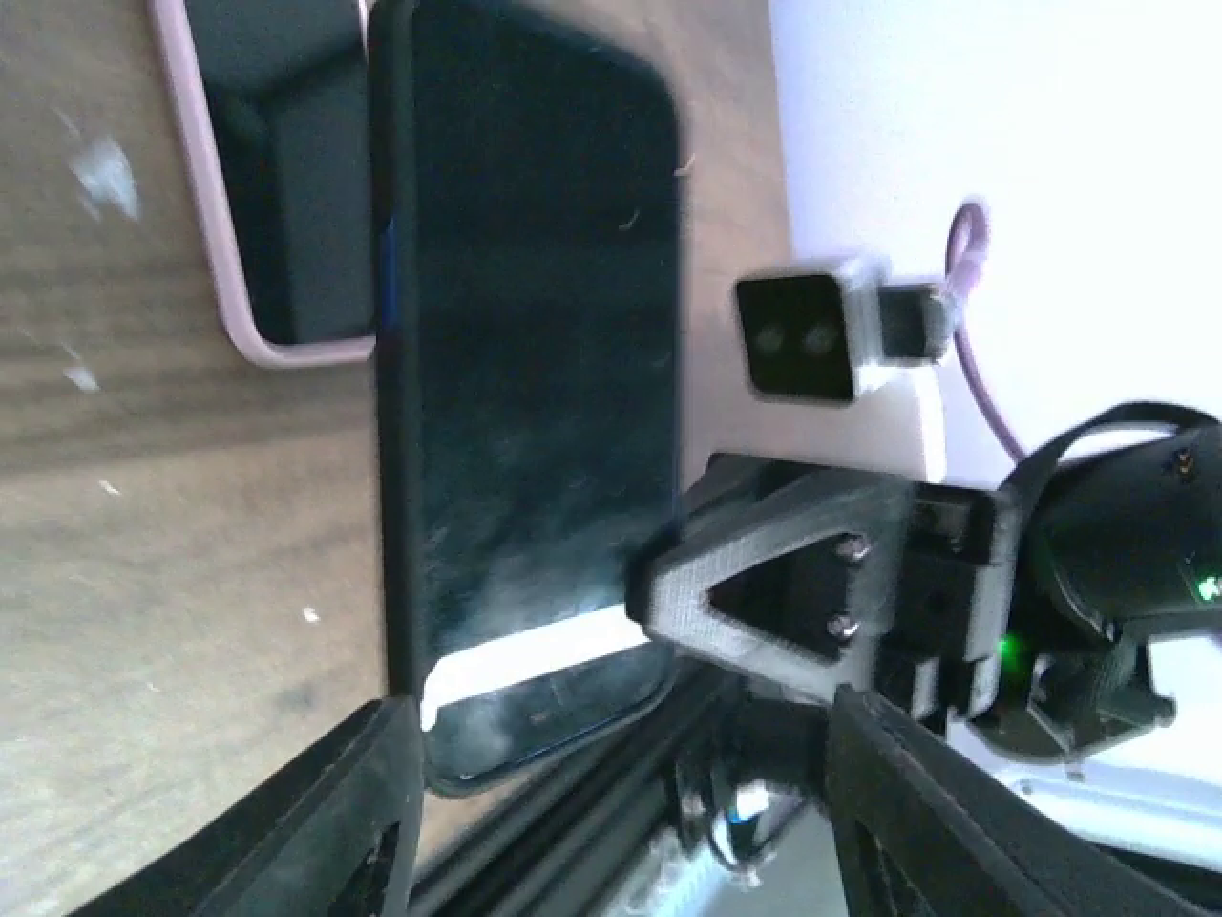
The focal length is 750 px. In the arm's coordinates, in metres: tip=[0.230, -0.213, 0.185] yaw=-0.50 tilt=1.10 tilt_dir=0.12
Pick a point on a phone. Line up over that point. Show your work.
Phone: pixel (527, 138)
Spot straight below the gripper: (31, 647)
Gap right in the image: about 0.020 m
Gap up in the image: about 0.100 m
Image right, in the arm's axes = (cos(yaw), sin(yaw)) = (cos(-0.50), sin(-0.50)) = (0.878, -0.479)
Image up, in the arm's axes = (-sin(yaw), cos(yaw)) = (0.479, 0.878)
Move = gap right * image right + gap up * image up = 0.020 * (0.878, -0.479) + 0.100 * (0.479, 0.878) = (0.065, 0.078) m
Target = tip + move = (0.230, -0.213) + (0.065, 0.078) = (0.295, -0.135) m
Length of the move = sqrt(0.065^2 + 0.078^2) = 0.102 m
Lined up before the move (within 0.02 m)? 0.102 >= 0.02, so no
